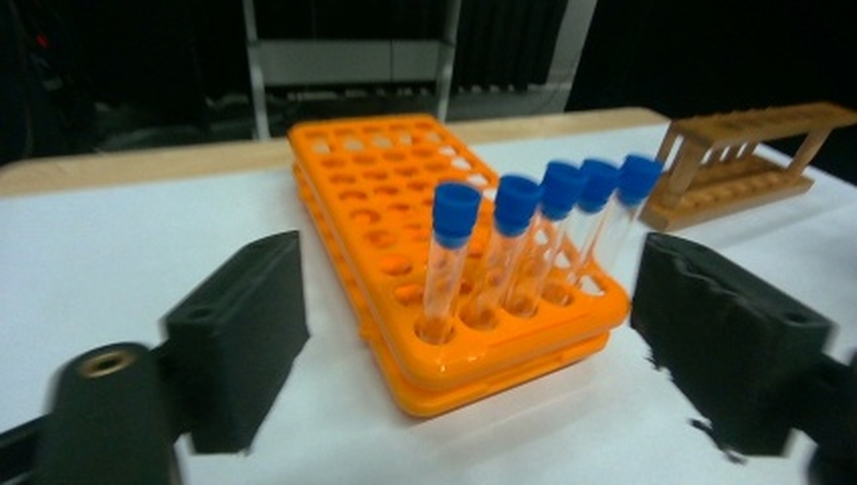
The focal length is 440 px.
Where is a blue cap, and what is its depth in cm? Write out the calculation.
Location: (455, 197)
Edges: (450, 247), (459, 181)
Size in pixels = sqrt((459 - 450)^2 + (247 - 181)^2) = 67 px
Actual size ≈ 2.3 cm
Depth = focal length * actual size / size in pixels = 440 * 2.3 / 67 = 15.1 cm
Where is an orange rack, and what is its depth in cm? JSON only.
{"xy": [372, 164], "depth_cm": 30.5}
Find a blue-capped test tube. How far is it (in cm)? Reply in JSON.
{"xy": [562, 182], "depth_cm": 16.3}
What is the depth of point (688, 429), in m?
0.221
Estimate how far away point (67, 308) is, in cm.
23.6
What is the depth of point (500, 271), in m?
0.181
